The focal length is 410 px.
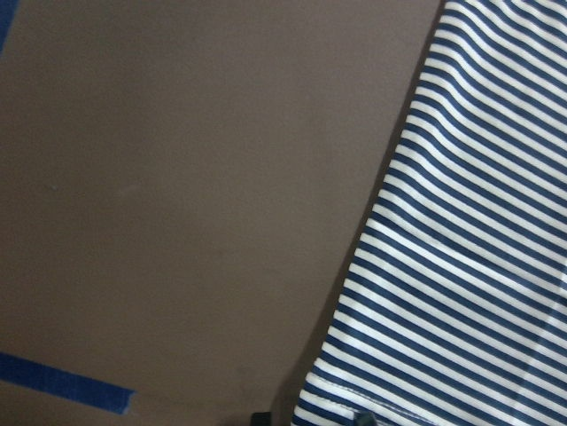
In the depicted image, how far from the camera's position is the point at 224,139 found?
6.46 inches

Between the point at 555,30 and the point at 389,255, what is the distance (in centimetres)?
12.0

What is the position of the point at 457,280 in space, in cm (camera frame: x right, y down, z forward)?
(7.0, 2.6, 16.7)

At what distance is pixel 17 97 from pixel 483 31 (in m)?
0.190

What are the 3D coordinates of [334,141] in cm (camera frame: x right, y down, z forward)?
(2.0, -3.0, 16.7)

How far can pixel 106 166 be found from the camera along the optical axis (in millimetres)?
161

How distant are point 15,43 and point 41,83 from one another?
0.019 metres

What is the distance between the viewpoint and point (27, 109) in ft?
0.525

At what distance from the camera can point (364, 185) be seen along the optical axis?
0.168 meters

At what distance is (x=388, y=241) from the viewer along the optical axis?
0.165 metres

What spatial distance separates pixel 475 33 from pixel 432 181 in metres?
0.065

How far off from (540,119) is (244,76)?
4.90 inches

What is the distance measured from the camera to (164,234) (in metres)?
0.162

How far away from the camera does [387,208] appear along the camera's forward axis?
16.5 cm

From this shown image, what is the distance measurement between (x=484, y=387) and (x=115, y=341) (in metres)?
0.148

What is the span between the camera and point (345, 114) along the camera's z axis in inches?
6.59

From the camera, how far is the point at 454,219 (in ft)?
0.552

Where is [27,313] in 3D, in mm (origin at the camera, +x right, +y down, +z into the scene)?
(-99, 38, 158)
